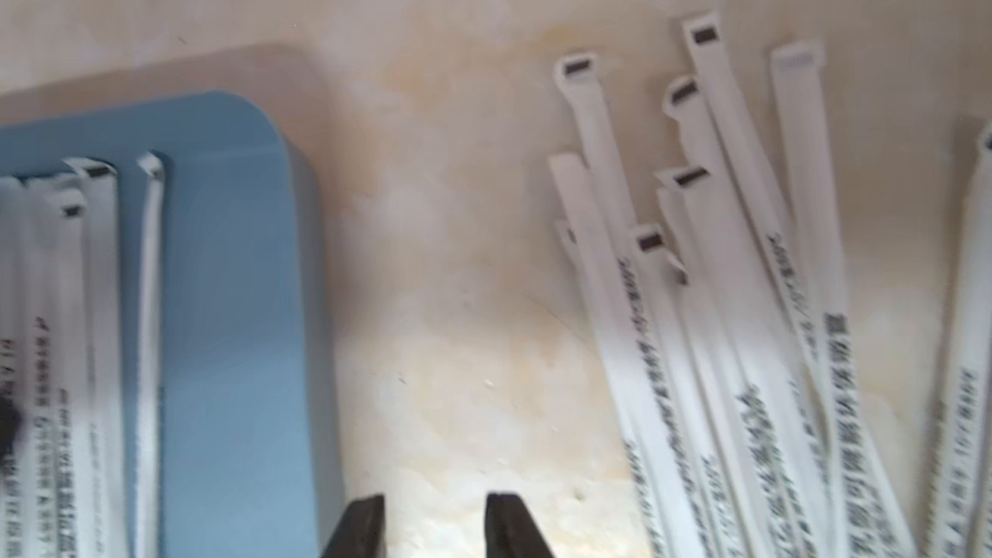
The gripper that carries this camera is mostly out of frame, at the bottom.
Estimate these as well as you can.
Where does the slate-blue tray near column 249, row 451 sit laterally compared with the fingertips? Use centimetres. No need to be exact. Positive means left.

+7

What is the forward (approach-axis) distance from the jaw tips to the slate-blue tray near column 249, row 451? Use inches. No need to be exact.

3

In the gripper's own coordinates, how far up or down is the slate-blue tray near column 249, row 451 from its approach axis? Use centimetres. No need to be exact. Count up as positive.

-6

